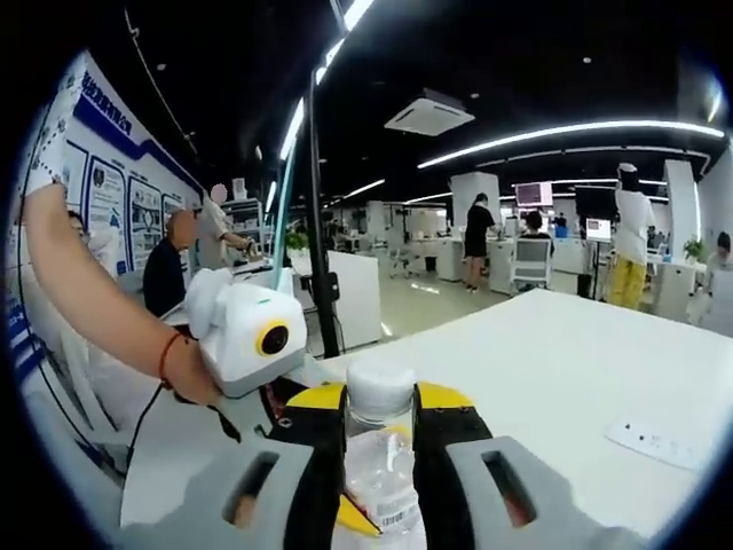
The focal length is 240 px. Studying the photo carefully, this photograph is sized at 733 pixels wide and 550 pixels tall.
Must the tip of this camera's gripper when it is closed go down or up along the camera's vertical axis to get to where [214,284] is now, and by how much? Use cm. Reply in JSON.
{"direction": "up", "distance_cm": 5.1}

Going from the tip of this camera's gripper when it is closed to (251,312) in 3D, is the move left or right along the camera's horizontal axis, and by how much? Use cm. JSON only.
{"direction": "left", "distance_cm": 8.9}

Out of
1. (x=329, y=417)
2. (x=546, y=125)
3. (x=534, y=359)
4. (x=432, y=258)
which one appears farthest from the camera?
(x=432, y=258)

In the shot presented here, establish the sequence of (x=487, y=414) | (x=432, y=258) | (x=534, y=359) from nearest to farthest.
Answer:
(x=487, y=414)
(x=534, y=359)
(x=432, y=258)

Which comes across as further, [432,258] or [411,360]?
[432,258]

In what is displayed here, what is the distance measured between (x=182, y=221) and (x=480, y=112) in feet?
12.279

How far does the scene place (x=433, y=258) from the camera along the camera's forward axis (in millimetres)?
4593

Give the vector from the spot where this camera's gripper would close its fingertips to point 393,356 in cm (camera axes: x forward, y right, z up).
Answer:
(32.5, 1.8, -9.7)

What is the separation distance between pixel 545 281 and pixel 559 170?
394.3 cm

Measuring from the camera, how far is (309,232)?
1.619 feet

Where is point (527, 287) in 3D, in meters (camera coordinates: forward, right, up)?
(2.588, 1.848, -0.107)

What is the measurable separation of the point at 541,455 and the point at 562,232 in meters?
5.398

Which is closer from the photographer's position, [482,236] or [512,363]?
[512,363]

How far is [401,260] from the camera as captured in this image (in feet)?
15.980

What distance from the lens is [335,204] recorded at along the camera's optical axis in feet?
17.047

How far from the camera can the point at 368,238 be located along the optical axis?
17.396 feet

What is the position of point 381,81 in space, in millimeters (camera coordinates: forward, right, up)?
(2082, 43, 2240)

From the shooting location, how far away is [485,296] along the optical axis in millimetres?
3173

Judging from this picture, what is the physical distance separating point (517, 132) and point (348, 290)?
3.893 m

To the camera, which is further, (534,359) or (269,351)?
(534,359)

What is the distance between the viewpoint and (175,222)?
3.613ft

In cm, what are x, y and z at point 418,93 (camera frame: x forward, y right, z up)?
(220.3, 47.5, 217.7)

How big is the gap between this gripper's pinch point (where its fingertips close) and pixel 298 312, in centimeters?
8.0

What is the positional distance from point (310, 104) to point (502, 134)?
13.992ft

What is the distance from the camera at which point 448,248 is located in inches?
159.83

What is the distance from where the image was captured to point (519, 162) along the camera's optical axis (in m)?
4.571

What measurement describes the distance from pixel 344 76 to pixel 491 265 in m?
3.133
